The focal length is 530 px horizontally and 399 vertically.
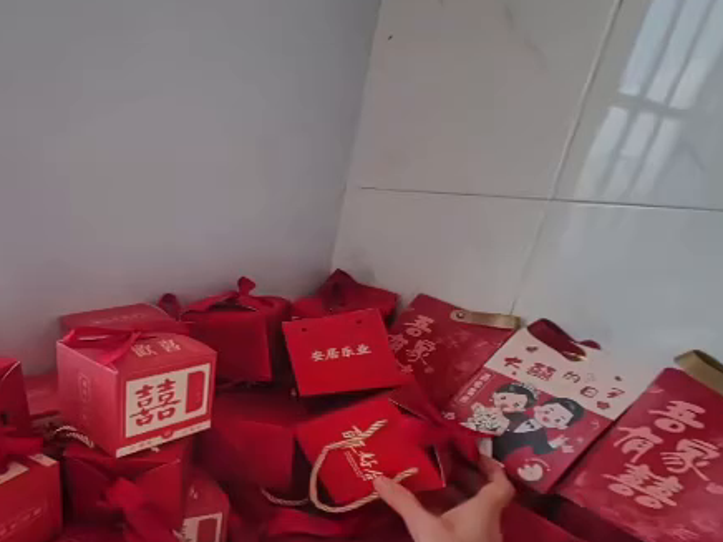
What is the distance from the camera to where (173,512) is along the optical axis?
361 millimetres

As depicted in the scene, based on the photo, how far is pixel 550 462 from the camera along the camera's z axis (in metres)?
0.446

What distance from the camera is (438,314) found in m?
0.574

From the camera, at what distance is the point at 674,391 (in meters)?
0.451

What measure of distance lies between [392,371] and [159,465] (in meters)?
0.228

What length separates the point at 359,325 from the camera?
491mm

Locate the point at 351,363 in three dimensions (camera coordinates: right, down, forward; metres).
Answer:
(-0.009, 0.111, 0.478)

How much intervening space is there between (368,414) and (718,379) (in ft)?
0.769

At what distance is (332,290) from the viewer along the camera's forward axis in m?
0.668

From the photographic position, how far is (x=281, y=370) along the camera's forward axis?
1.642 ft

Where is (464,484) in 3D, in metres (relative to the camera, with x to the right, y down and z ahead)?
(0.082, 0.231, 0.447)

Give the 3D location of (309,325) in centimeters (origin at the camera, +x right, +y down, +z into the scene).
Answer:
(-4.8, 6.8, 49.2)

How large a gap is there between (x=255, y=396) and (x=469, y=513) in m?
0.226

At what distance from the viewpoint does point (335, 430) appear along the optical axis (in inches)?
16.86

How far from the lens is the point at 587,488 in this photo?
436mm

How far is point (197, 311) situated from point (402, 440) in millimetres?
245
